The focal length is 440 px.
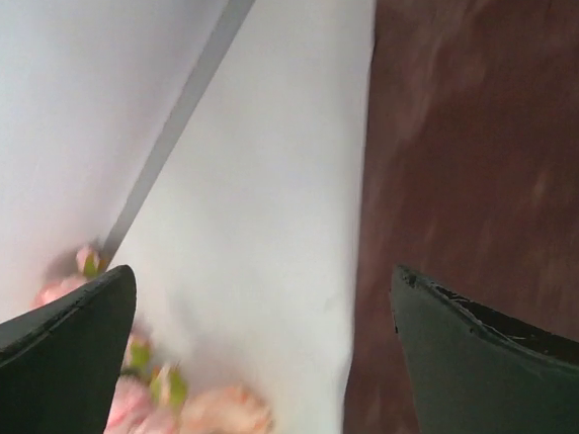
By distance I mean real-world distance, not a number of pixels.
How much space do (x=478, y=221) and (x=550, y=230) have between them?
2.9 cm

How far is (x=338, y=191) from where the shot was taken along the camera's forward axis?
0.257 meters

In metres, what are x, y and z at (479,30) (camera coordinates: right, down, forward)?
(0.085, -0.083, 0.199)

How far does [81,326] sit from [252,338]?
22.7 cm

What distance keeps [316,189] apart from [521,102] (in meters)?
0.116

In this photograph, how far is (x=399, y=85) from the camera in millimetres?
225

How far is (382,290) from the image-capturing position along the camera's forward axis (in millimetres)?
246

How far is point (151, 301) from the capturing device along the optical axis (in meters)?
0.396

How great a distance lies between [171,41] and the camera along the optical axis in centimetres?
30.7

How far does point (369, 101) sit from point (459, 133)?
5.0 centimetres

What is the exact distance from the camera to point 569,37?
7.08 inches

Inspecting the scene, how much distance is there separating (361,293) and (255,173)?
106 millimetres

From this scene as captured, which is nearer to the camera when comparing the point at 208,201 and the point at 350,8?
the point at 350,8

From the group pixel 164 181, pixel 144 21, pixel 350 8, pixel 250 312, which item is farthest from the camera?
pixel 164 181

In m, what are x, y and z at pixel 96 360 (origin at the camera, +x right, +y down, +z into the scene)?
(-0.051, 0.038, 0.111)

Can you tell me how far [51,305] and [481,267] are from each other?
186 millimetres

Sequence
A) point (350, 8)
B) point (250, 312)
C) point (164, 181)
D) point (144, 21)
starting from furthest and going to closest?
point (164, 181)
point (250, 312)
point (144, 21)
point (350, 8)

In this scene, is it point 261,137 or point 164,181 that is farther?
point 164,181

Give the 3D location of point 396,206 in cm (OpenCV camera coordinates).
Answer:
(5.6, -0.5, 23.5)

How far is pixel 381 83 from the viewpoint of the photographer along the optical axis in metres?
0.231

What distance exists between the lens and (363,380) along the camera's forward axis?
0.263 metres

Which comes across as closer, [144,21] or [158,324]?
[144,21]

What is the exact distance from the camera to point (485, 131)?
20.3cm
